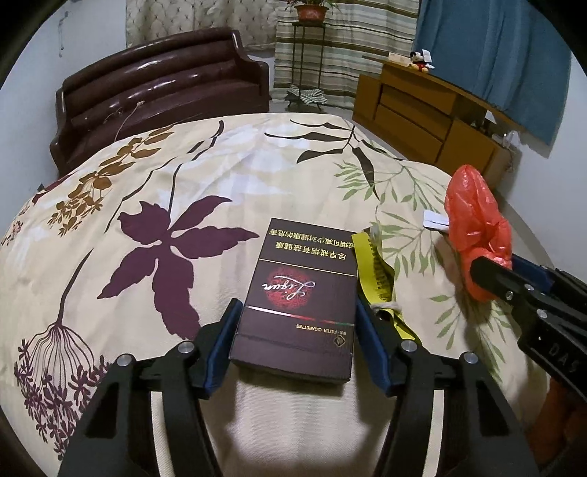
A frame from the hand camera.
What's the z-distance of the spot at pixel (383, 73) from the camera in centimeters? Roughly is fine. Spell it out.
One hundred twenty-three centimetres.
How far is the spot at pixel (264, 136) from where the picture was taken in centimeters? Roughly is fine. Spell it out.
Twenty-nine centimetres.
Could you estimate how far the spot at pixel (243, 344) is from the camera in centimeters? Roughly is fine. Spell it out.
Nine centimetres.
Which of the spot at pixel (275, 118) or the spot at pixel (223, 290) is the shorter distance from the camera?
The spot at pixel (223, 290).
